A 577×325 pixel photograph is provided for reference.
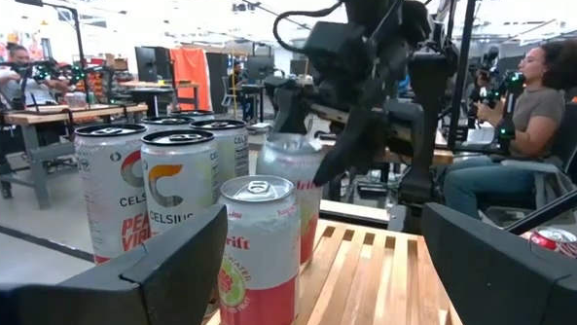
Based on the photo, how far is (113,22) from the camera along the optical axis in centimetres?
486.7

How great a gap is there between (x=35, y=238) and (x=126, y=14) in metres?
3.784

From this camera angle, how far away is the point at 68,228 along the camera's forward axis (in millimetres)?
2539

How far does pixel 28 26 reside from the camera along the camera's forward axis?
3.847 metres

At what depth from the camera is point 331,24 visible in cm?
28.9

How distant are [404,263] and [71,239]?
270.4cm

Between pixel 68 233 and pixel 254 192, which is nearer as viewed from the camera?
pixel 254 192

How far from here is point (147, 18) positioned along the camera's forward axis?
16.481 ft

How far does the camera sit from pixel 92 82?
3615mm

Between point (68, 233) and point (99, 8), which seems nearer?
point (68, 233)

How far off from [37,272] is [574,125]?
10.534ft

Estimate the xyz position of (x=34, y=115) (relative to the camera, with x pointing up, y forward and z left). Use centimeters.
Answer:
(40.8, 277.5, 219.4)

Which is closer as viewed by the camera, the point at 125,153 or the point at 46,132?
the point at 125,153

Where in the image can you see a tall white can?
(178, 215)

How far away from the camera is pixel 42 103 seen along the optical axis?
311.4 centimetres

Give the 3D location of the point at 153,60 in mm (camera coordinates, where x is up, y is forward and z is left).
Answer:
(1324, 4150, 1756)

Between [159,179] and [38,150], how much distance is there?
3.393 meters

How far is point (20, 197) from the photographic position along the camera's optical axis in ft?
10.268
